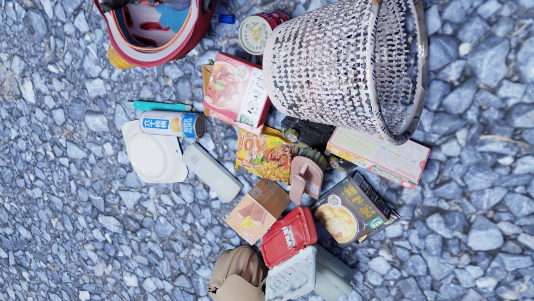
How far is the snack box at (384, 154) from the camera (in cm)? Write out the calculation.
Opposite edges: (334, 129), (423, 170)
True size: about 16.4 cm
Apparent size = sqrt((423 - 334)^2 + (170 - 129)^2) = 98 px
Focal length: about 380 px
Depth = focal length * true size / apparent size = 380 * 16.4 / 98 = 63.6 cm
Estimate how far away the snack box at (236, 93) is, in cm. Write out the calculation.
Opposite edges: (218, 52), (259, 134)
True size: about 16.7 cm
Apparent size = sqrt((259 - 218)^2 + (134 - 52)^2) = 92 px
Depth = focal length * true size / apparent size = 380 * 16.7 / 92 = 69.0 cm
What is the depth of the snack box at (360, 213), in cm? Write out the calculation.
Opposite edges: (334, 185), (374, 234)
True size: about 12.0 cm
Apparent size = sqrt((374 - 334)^2 + (234 - 185)^2) = 63 px
Depth = focal length * true size / apparent size = 380 * 12.0 / 63 = 72.4 cm
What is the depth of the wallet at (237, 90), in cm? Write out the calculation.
Opposite edges: (209, 79), (270, 102)
True size: about 12.8 cm
Apparent size = sqrt((270 - 209)^2 + (102 - 79)^2) = 65 px
Depth = focal length * true size / apparent size = 380 * 12.8 / 65 = 74.8 cm
